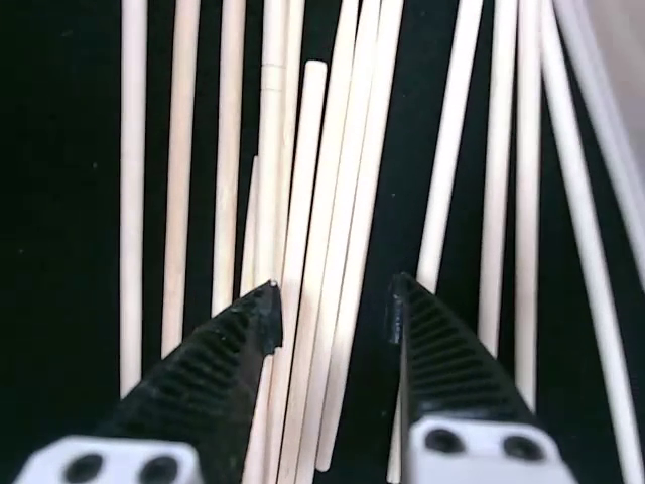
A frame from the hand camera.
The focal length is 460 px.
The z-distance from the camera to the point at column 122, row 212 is 127mm.
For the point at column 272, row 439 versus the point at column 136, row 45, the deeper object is the point at column 272, row 439.
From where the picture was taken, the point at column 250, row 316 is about 113mm away.
